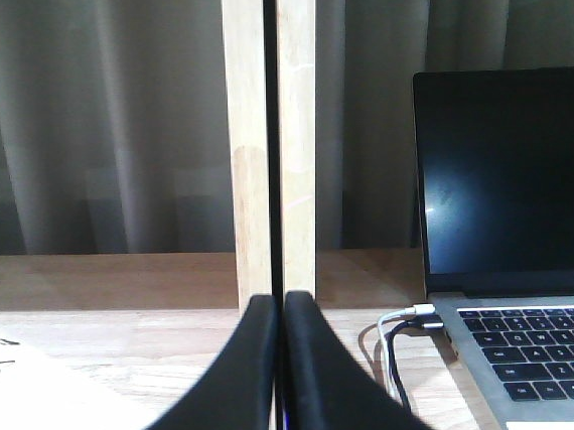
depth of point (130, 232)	65.1 centimetres
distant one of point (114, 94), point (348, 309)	point (114, 94)
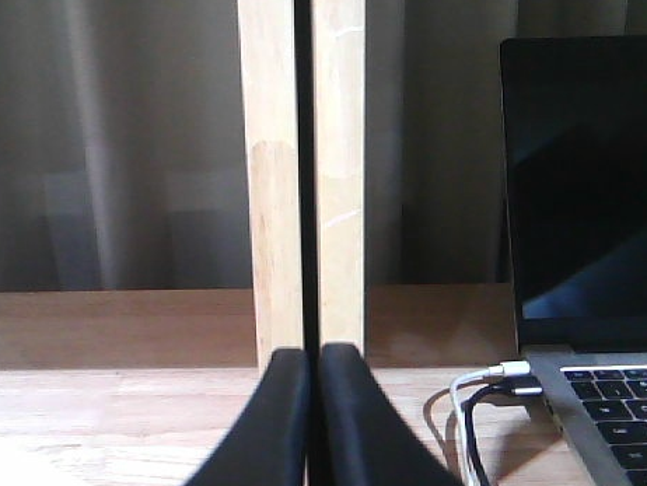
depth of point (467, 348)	49.3 centimetres
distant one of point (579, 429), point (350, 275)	point (579, 429)
